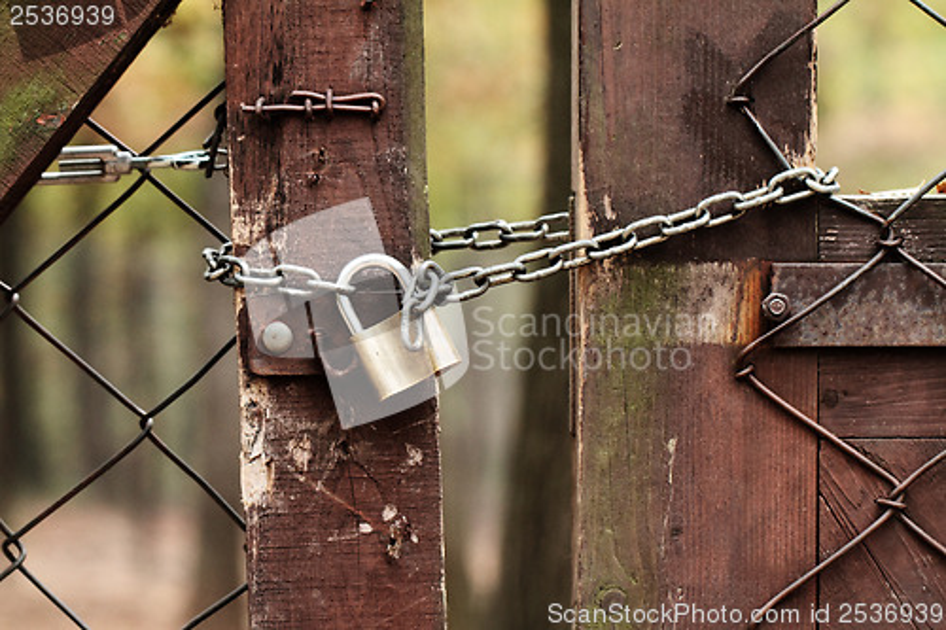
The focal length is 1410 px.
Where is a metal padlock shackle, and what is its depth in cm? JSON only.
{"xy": [356, 271], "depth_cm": 79.9}
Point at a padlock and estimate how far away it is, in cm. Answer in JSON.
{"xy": [385, 335], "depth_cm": 79.1}
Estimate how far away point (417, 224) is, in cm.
81.0
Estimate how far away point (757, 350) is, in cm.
84.1
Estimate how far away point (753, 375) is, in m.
0.841
